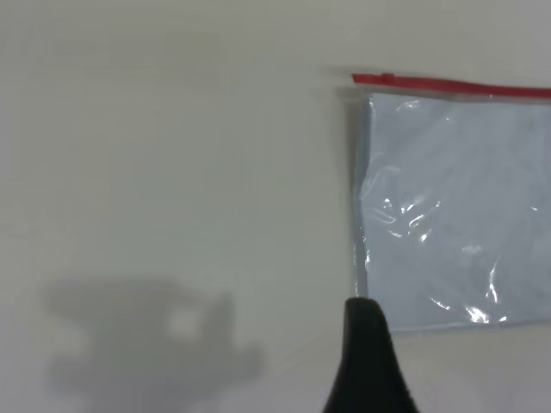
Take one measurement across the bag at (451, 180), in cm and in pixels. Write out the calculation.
Actual size ≈ 23.0 cm
Endpoints: (451, 81), (451, 326)
Size in pixels = 326 - 81 = 245 px
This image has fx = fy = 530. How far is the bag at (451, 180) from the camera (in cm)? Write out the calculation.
Distance = focal length × actual size / size in pixels = 530 × 23.0 / 245 = 49.8 cm
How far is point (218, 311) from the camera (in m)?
0.429
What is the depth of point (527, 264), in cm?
50.3
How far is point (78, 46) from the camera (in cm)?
44.1
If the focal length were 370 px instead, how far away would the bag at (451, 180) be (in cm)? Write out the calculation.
Distance = focal length × actual size / size in pixels = 370 × 23.0 / 245 = 34.7 cm
